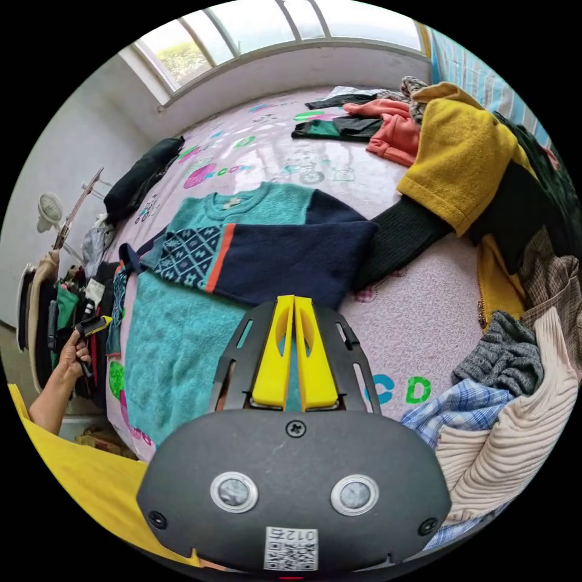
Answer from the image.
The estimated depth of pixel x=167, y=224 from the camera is thirty-eight centimetres.
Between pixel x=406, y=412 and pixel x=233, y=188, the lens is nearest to pixel x=406, y=412.
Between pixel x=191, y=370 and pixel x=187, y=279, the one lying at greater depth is pixel x=187, y=279.
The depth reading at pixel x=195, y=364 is twenty-three centimetres.
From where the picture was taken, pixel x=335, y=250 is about twenty-two centimetres away.
